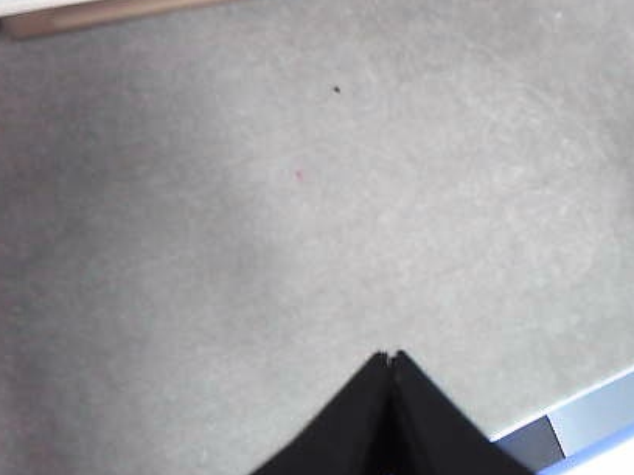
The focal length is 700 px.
Between the spot at x=227, y=458 and the spot at x=608, y=298, the greater distance from the camera belongs to the spot at x=608, y=298.
The direct distance between the spot at x=215, y=280 and the worktop located at x=392, y=169 works out to ten centimetres.
The scene depth at the worktop located at x=392, y=169 is thirty-four centimetres.
The z-distance from the camera to the spot at x=616, y=92 is thirty-eight centimetres.
The distance between the lens and the spot at x=215, y=280 is thirty-one centimetres.
Along the camera's viewing axis, the spot at x=421, y=289 is thirty-three centimetres out.
The spot at x=263, y=261 is at a depth of thirty-two centimetres.
Seen from the camera, the spot at x=75, y=188 lies at a depth of thirty-one centimetres.
